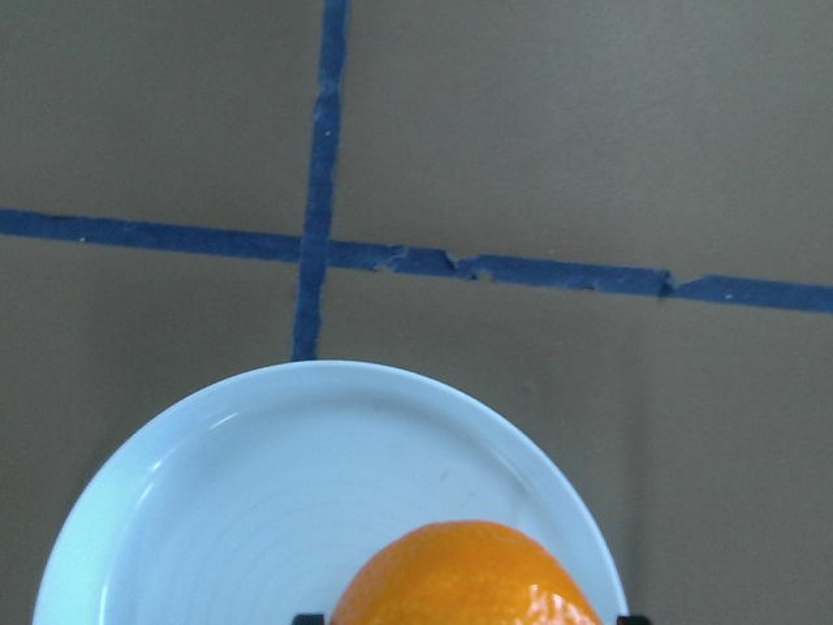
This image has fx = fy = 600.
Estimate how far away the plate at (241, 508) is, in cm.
19.4
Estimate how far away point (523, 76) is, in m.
0.219
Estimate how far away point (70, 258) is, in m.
0.218
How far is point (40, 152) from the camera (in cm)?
22.1
